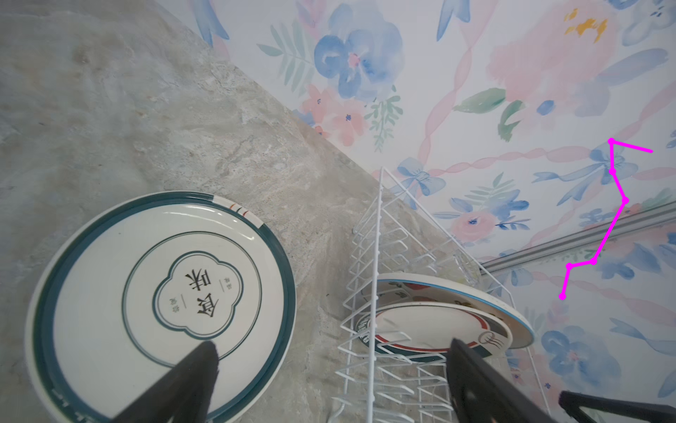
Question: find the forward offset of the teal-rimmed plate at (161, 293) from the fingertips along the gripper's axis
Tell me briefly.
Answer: 9.8 cm forward.

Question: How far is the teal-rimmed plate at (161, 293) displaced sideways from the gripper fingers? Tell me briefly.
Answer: 14.8 cm left, more or less.

